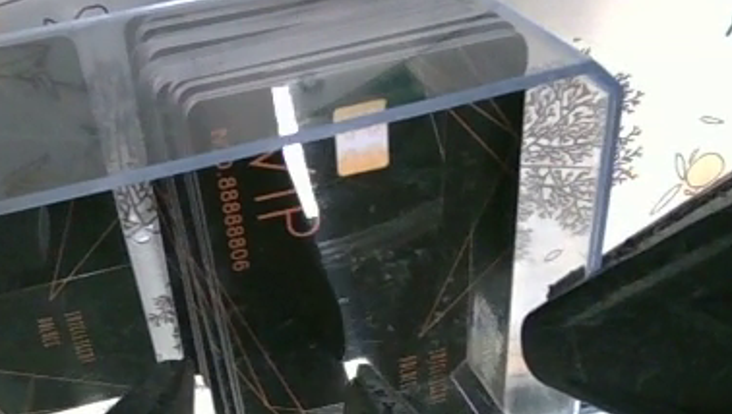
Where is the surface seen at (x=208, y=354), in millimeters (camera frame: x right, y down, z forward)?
(-31, 29, 160)

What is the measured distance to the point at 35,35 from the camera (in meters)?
0.146

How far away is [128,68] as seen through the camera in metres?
0.135

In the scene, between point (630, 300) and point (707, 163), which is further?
point (707, 163)

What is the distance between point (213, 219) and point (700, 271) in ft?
0.225

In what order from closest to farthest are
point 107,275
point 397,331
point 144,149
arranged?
point 144,149
point 397,331
point 107,275

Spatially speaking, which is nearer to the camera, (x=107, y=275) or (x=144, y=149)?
(x=144, y=149)

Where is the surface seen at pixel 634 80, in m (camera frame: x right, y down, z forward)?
(0.059, -0.028, 0.195)

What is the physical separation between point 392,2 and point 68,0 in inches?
2.25

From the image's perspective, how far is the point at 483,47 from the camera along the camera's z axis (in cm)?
13.0

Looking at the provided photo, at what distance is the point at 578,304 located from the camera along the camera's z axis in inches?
5.16

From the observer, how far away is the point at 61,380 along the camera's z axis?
0.591ft

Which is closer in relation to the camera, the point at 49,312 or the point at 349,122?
the point at 349,122

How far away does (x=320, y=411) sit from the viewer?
0.154m

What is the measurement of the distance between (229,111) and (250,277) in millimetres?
29

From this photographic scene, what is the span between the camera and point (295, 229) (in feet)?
0.429

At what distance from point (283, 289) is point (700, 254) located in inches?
2.44

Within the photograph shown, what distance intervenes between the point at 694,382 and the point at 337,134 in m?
0.061

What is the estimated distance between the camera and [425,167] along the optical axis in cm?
13.2

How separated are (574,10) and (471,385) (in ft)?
0.262

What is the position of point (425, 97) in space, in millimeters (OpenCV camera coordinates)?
(8, -15, 121)

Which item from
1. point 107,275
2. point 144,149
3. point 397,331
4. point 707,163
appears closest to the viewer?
point 144,149

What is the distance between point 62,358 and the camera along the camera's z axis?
177mm
